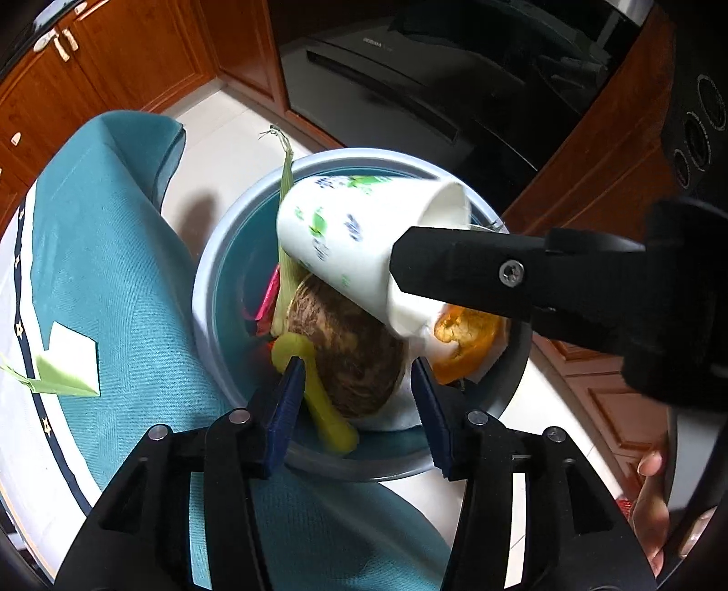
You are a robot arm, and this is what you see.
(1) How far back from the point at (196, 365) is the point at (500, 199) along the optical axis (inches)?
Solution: 10.1 in.
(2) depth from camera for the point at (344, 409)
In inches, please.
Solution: 7.3 in.
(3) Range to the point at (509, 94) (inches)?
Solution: 8.7 in.
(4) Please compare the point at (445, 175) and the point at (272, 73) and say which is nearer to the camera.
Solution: The point at (445, 175).
